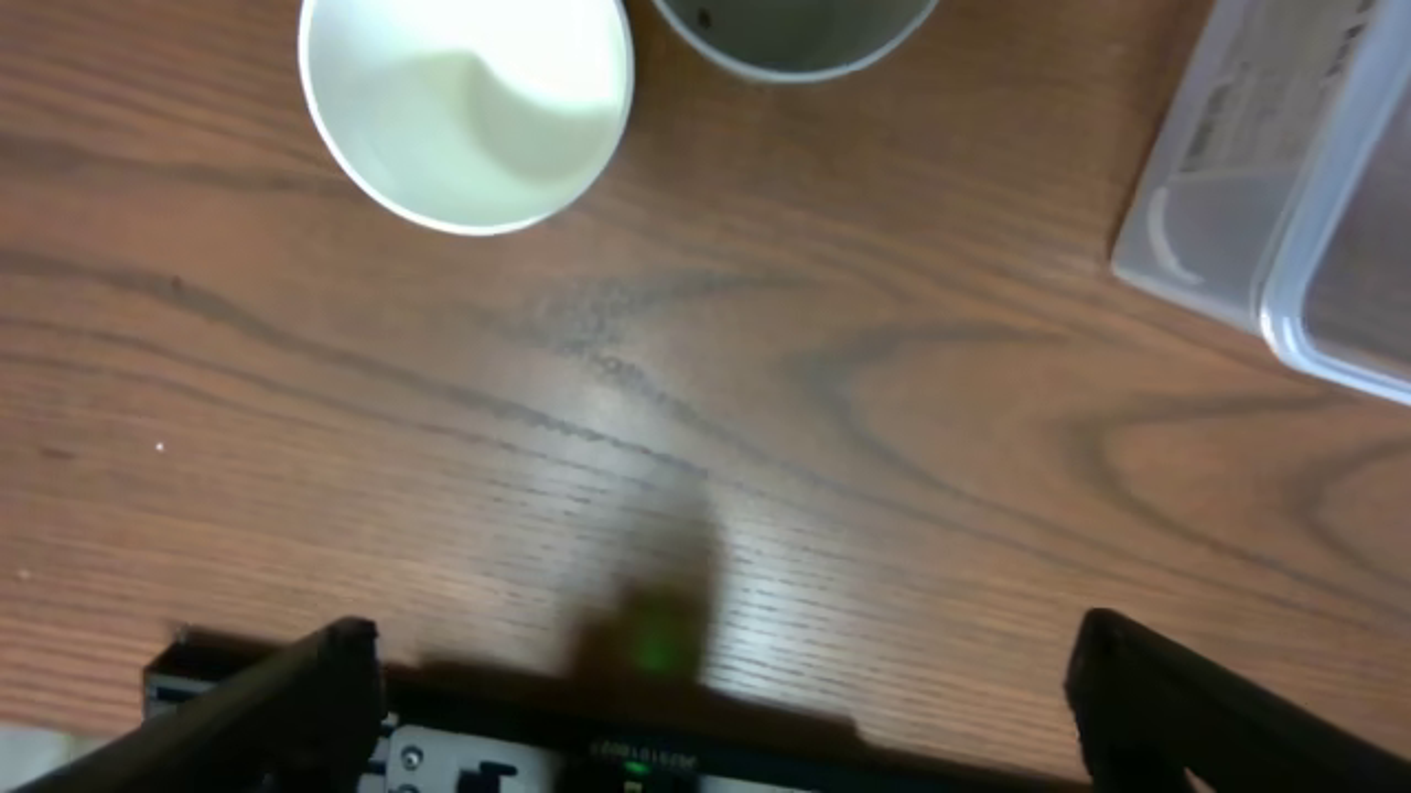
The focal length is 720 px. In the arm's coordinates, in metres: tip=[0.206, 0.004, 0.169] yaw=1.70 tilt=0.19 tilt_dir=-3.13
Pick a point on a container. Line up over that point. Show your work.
Container: at (1290, 210)
Going straight down, the gripper lands at: (698, 355)
Error right in the image: about 0.141 m
Error up in the image: about 0.057 m
Image right, in the arm's axes = (cos(yaw), sin(yaw)) = (cos(1.70), sin(1.70)) = (-0.129, 0.992)
Image up, in the arm's axes = (-sin(yaw), cos(yaw)) = (-0.992, -0.129)
Move = error right * image right + error up * image up = 0.141 * (-0.129, 0.992) + 0.057 * (-0.992, -0.129) = (-0.075, 0.133) m
Goal = tip + move = (0.206, 0.004) + (-0.075, 0.133) = (0.131, 0.137) m
Distance to move = sqrt((-0.075)^2 + 0.133^2) = 0.153 m
Lined up to begin with (within 0.02 m)? 0.153 >= 0.02, so no
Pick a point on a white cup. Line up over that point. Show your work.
White cup: at (470, 102)
Going straight down, the gripper lands at: (698, 355)
Error right in the image: about -0.076 m
Error up in the image: about 0.088 m
Image right, in the arm's axes = (cos(yaw), sin(yaw)) = (cos(1.70), sin(1.70)) = (-0.129, 0.992)
Image up, in the arm's axes = (-sin(yaw), cos(yaw)) = (-0.992, -0.129)
Move = error right * image right + error up * image up = -0.076 * (-0.129, 0.992) + 0.088 * (-0.992, -0.129) = (-0.077, -0.087) m
Goal = tip + move = (0.206, 0.004) + (-0.077, -0.087) = (0.129, -0.083) m
Distance to move = sqrt((-0.077)^2 + (-0.087)^2) = 0.116 m
Lined up to begin with (within 0.02 m)? 0.116 >= 0.02, so no
